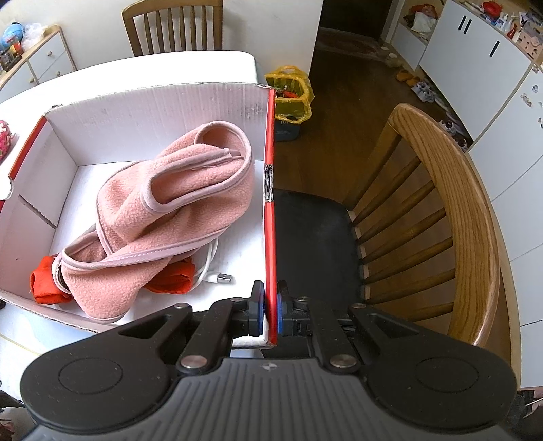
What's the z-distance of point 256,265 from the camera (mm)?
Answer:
Somewhere near 245 mm.
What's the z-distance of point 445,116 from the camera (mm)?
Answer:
Somewhere near 1568 mm.
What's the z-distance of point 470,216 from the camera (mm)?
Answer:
Somewhere near 293 mm.
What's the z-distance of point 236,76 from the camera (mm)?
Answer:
Somewhere near 378 mm.
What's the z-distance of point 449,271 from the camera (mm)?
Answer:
Somewhere near 332 mm.
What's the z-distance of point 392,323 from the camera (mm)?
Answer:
Somewhere near 76 mm.
